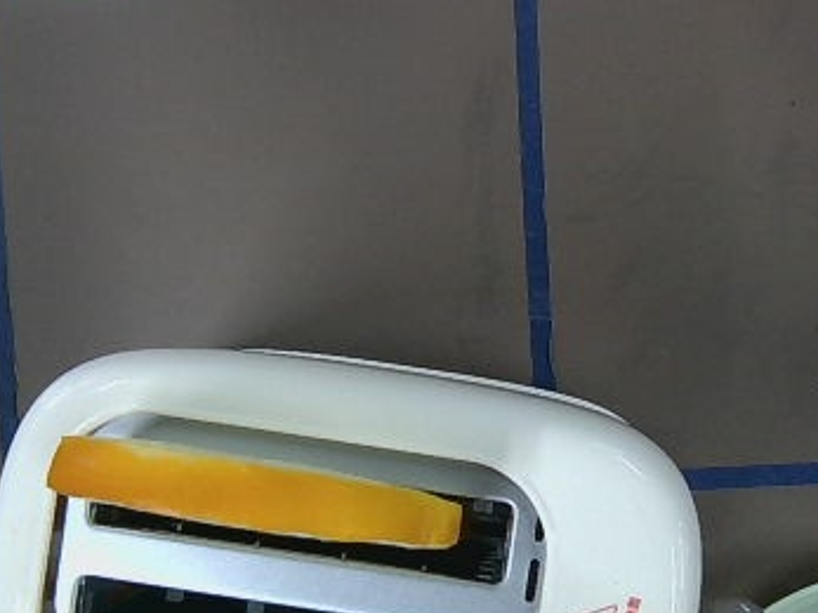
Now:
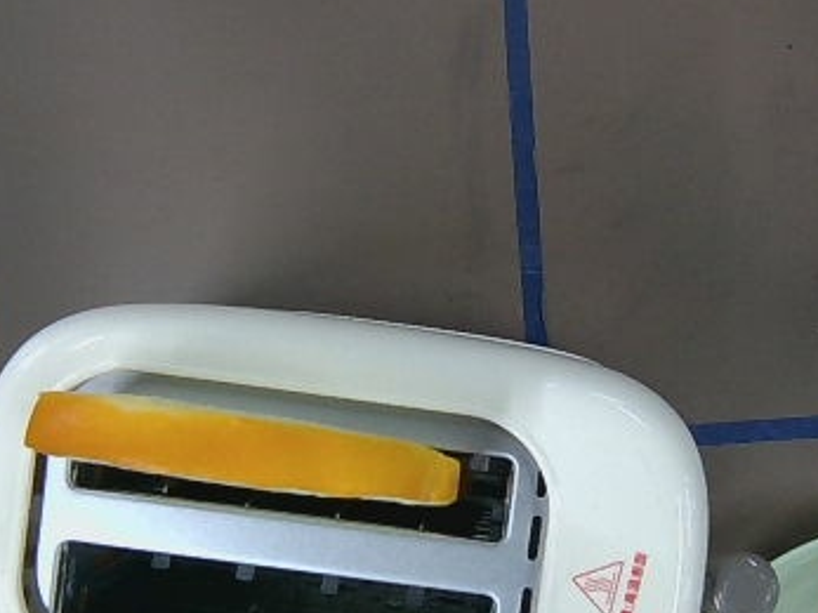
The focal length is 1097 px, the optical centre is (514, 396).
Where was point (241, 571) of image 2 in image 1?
[251, 607]
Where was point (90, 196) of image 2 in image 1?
[117, 240]
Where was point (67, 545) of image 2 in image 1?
[84, 580]
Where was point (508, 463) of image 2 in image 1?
[508, 507]
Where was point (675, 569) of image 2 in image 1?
out of view
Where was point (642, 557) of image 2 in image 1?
[635, 601]
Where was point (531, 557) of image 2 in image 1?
[529, 599]
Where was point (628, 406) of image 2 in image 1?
[624, 455]
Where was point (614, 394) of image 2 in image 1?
[611, 443]
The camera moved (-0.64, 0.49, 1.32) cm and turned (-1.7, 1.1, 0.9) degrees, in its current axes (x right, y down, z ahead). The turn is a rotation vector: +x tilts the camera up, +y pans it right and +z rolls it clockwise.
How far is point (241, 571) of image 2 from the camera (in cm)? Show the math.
Match in image 1: (251, 607)
Lens distortion: small
With the camera's turn undone = (251, 607) rotated by (1.7, -1.1, -0.9) degrees = (233, 579)
Parallax in x = 233 − 241 = -8 px, too small to triangulate
Depth ≈ 35.6 cm
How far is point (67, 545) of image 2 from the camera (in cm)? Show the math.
Match in image 1: (84, 580)
Lens distortion: small
With the camera's turn undone = (84, 580) rotated by (1.7, -1.1, -0.9) degrees = (64, 555)
Parallax in y = 555 − 545 = 10 px
Pixels from centre = 555 − 396 = 159 px
Depth = (focal length × move down − pixels from centre × move ahead) / parallax = (1097 × 0.49 − 159 × 1.32) / 10 = (537.53 − 209.88) / 10 = 327.65 / 10 = 32.8 cm
